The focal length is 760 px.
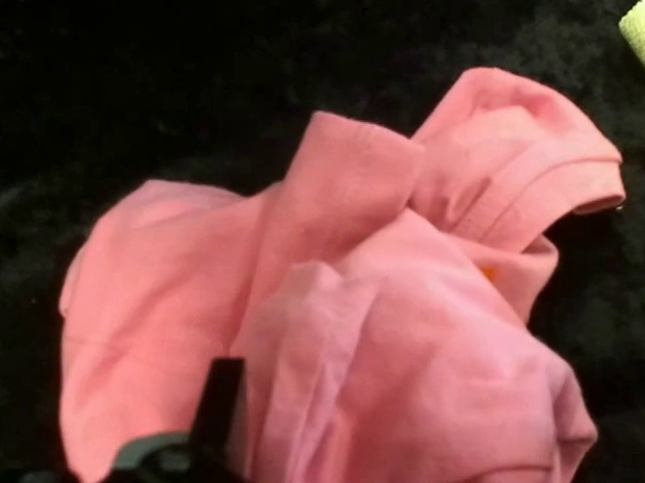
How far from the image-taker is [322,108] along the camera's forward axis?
27.7 centimetres

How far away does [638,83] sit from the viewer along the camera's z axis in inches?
10.91

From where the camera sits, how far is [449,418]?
157mm

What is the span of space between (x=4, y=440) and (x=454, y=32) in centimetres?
21.0

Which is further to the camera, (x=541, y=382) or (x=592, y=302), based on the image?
(x=592, y=302)

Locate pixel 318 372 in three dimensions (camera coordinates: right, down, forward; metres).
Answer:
(-0.001, 0.027, 0.155)

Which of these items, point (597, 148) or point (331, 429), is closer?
point (331, 429)

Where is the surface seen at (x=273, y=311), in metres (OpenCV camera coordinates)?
(-0.011, 0.016, 0.168)

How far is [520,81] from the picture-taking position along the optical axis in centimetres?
26.8

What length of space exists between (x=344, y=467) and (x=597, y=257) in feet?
0.433

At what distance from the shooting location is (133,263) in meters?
0.213

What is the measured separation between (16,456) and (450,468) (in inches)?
5.64

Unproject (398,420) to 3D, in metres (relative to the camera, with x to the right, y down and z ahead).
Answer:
(0.016, 0.037, 0.158)

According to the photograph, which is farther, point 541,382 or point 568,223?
point 568,223

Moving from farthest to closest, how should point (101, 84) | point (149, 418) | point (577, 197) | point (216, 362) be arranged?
1. point (101, 84)
2. point (577, 197)
3. point (149, 418)
4. point (216, 362)

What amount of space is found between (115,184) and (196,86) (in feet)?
0.157

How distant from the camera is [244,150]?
0.888 feet

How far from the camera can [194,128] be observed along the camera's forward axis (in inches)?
10.82

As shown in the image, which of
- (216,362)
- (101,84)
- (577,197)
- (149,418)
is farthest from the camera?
(101,84)

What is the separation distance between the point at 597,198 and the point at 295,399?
12.4 centimetres

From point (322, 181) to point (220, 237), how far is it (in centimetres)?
3.3

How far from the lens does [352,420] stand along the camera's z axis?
0.160 metres

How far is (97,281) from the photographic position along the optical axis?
0.701 ft
